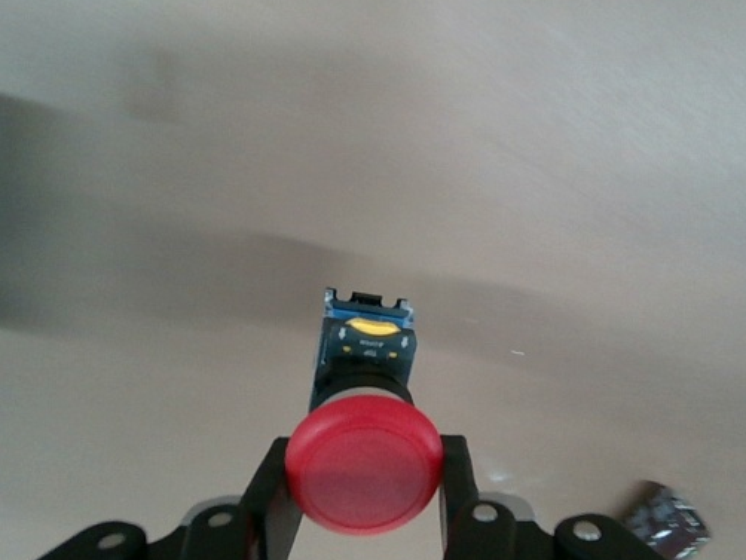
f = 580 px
Query: Tell me the distance between the camera and the yellow button seen at (369, 327). In mm, please. Tell me briefly.
Result: About 169 millimetres.
Query: How wide does the red button seen at (363, 456) measure, in mm? Tell me briefly.
Result: About 37 millimetres.
Query: Determine the distance from the yellow button seen at (369, 327) to the red button seen at (363, 456). In mm, please. Tell me briefly.
Result: The distance is about 43 millimetres.
